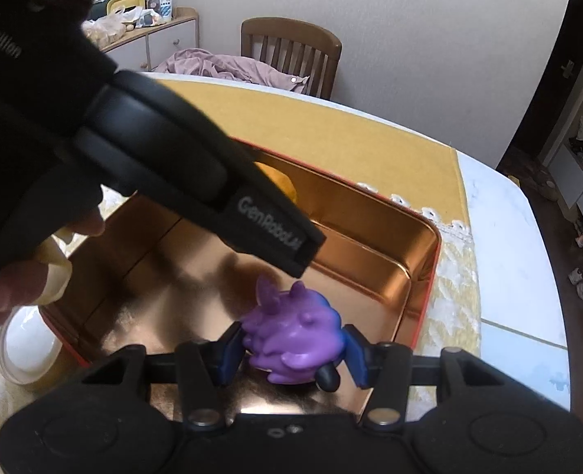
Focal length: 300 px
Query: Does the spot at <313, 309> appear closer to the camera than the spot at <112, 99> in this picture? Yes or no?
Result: no
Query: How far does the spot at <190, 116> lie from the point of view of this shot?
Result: around 56 millimetres
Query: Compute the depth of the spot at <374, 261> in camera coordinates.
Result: around 230 millimetres
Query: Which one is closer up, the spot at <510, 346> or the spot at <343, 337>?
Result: the spot at <343, 337>
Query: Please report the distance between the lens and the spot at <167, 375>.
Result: around 85 millimetres
